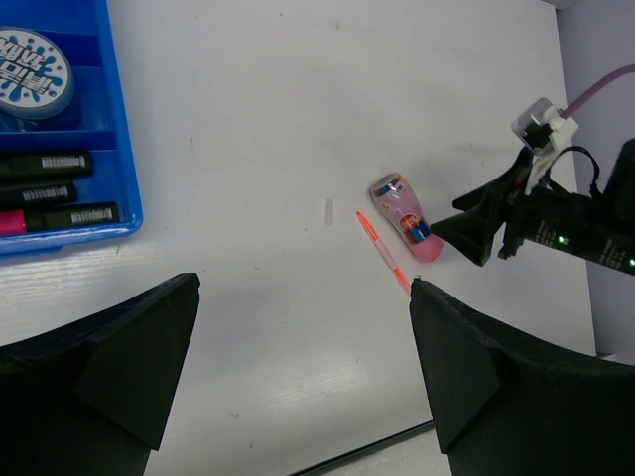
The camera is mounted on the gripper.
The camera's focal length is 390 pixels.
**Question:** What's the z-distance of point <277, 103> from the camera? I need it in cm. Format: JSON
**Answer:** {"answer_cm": 47.0}

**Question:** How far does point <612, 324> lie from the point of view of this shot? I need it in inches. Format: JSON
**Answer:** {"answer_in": 29.9}

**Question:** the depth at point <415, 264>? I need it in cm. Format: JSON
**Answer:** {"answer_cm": 55.1}

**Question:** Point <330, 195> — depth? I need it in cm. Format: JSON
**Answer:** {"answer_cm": 49.5}

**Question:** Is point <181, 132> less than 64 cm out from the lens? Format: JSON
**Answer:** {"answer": true}

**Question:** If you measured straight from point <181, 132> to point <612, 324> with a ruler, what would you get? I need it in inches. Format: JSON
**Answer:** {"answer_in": 33.6}

